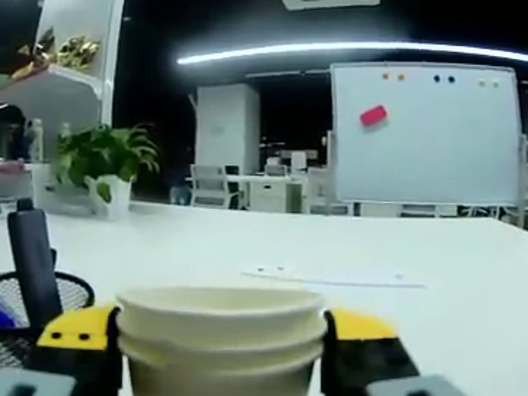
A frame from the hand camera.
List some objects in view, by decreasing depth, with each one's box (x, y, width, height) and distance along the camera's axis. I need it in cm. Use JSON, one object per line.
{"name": "white office chair", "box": [191, 164, 51, 45], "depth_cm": 356.9}
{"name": "red whiteboard eraser", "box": [360, 105, 27, 22], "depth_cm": 114.3}
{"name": "whiteboard", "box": [331, 63, 191, 143], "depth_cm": 107.7}
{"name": "green potted plant", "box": [53, 125, 105, 94], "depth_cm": 87.0}

